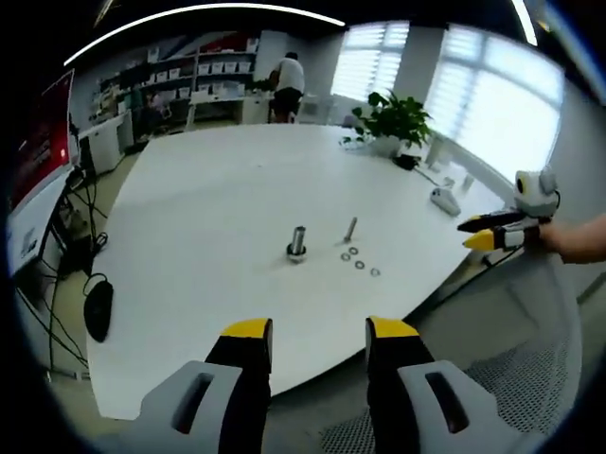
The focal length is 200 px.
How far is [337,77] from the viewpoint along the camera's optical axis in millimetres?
3096

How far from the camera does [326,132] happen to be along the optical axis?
43.63 inches

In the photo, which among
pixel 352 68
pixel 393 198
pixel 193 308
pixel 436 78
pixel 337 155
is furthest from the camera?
pixel 352 68

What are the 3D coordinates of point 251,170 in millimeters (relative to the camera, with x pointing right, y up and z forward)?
(-196, 184, 570)

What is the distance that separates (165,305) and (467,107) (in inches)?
110.75

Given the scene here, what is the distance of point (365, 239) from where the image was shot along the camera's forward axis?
16.90 inches

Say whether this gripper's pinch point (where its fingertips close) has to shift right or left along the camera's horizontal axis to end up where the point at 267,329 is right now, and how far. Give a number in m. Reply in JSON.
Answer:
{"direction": "left", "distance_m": 0.022}

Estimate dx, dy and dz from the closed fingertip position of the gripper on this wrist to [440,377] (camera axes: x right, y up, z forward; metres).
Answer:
(0.046, -0.001, -0.078)

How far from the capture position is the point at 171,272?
27.2cm

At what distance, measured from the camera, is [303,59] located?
3675 mm

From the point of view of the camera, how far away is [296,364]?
219 millimetres

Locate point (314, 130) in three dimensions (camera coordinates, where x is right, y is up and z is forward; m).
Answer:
(-0.006, 0.614, 1.112)

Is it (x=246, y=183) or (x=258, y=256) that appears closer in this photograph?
(x=258, y=256)

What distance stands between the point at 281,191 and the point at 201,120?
457.6 centimetres

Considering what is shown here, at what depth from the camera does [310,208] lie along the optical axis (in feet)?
1.564

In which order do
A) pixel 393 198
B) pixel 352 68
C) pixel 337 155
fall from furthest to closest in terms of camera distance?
pixel 352 68 > pixel 337 155 > pixel 393 198

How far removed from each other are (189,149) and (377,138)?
2.866 ft

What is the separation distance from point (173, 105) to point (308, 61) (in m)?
3.312

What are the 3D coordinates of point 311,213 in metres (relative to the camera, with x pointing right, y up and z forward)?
(-0.011, 0.041, 0.462)

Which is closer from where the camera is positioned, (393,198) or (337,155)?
(393,198)

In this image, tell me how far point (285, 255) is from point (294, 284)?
0.200ft

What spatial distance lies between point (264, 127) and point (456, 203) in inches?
40.38

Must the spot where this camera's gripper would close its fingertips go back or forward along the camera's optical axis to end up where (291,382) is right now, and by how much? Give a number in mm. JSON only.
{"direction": "forward", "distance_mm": 74}

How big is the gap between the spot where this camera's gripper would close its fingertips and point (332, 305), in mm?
189

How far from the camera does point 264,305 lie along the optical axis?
277 mm

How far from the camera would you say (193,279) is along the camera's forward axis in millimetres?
277

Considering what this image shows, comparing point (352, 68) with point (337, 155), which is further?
point (352, 68)
